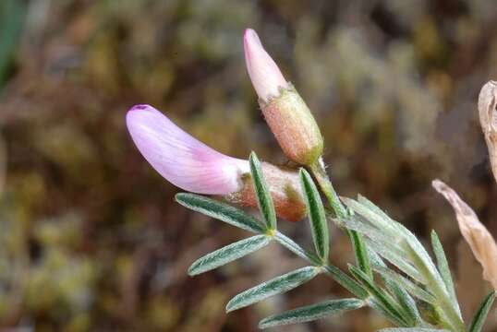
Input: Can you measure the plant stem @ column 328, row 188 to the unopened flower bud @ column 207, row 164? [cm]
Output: 1.2
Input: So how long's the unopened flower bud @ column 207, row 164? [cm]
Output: 1.7
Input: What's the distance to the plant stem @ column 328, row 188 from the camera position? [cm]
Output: 10.5
